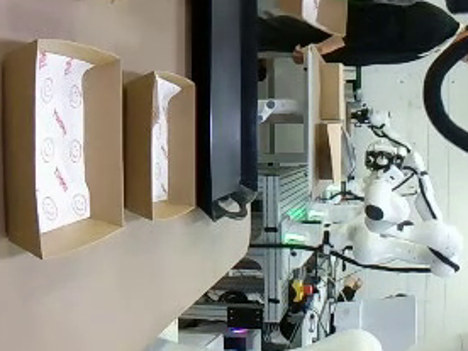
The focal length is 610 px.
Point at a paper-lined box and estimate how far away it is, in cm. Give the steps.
Position in the image: (60, 85)
Edges: (61, 41), (65, 251)
Span in pixels = √((65 − 61)² + (251 − 41)²) = 210 px
Real span ≈ 15.8 cm
Depth = focal length × real span / span in pixels = 610 × 15.8 / 210 = 45.9 cm
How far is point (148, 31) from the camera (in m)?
0.655
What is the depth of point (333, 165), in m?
3.018
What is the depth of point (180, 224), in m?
0.783
